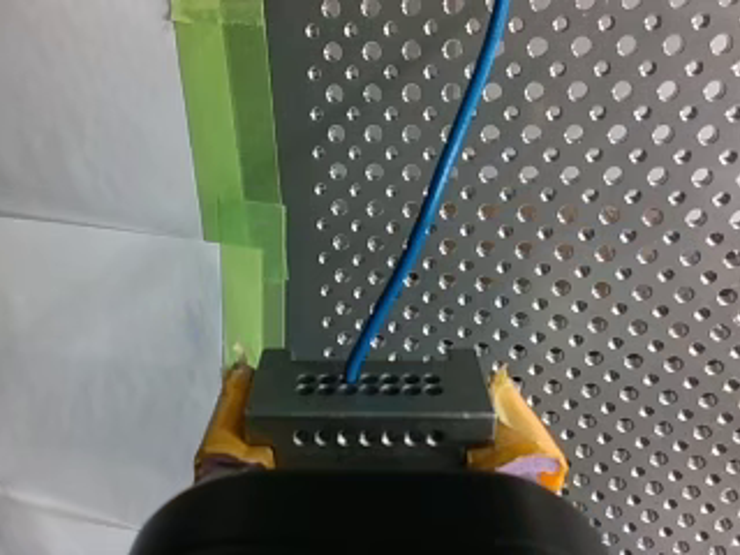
### How far is the spot at <54, 82> from me, looking through this camera?
[A] 22.9 cm [B] 39.7 cm
[B]

### Can you measure the spot at <54, 82> to the spot at <546, 292>?
[A] 29.9 cm [B] 18.8 cm [C] 47.8 cm [D] 11.8 cm
[A]

### depth of the spot at <68, 311>
[A] 65.5 cm [B] 93.8 cm [C] 45.7 cm
[C]

### Please give distance of the spot at <68, 311> from the spot at <153, 65>.
[A] 58.5 cm [B] 17.8 cm [C] 32.2 cm [D] 9.8 cm
[B]

### Hey, which is nearer the camera, the spot at <304, 354> or the spot at <718, 313>?
[A] the spot at <718, 313> [B] the spot at <304, 354>
[A]

### Could you work out the distance between the spot at <116, 158> and the spot at <304, 354>?
[A] 15.9 cm [B] 9.2 cm
[A]

### Find the distance between the spot at <153, 65> and the camera.
[A] 70.1 cm [B] 37.8 cm [C] 11.0 cm [D] 20.4 cm
[B]

